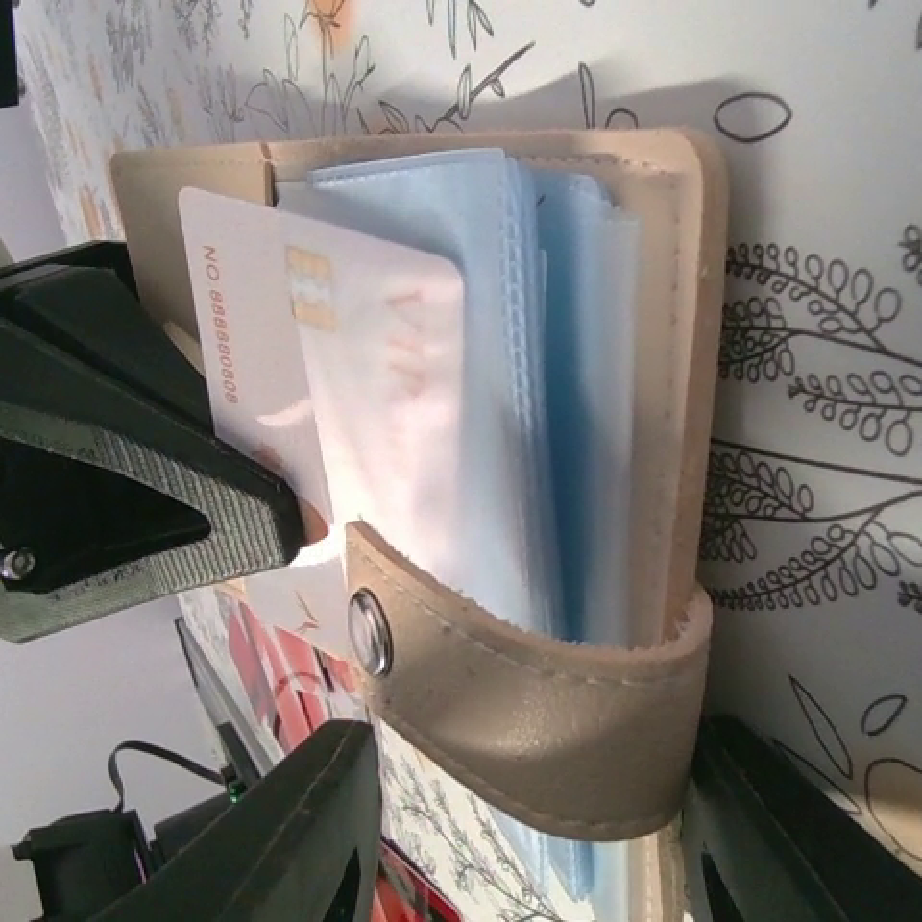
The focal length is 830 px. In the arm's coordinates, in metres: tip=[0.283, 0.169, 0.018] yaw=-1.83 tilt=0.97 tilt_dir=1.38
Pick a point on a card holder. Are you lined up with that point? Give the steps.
Card holder: at (554, 721)
Going straight down, the gripper lands at: (542, 761)
Gap right in the image ≈ 0.008 m
Gap up in the image ≈ 0.014 m
Image right, in the arm's axes = (cos(yaw), sin(yaw)) = (cos(-1.83), sin(-1.83)) = (-0.256, -0.967)
Image up, in the arm's axes = (-sin(yaw), cos(yaw)) = (0.967, -0.256)
Move = gap right × image right + gap up × image up = 0.008 × (-0.256, -0.967) + 0.014 × (0.967, -0.256) = (0.011, -0.011) m
Target = tip + move = (0.283, 0.169) + (0.011, -0.011) = (0.294, 0.158) m
Length of the move = √(0.011² + (-0.011)²) = 0.016 m
Lined up (within 0.02 m)? 0.016 < 0.02, so yes
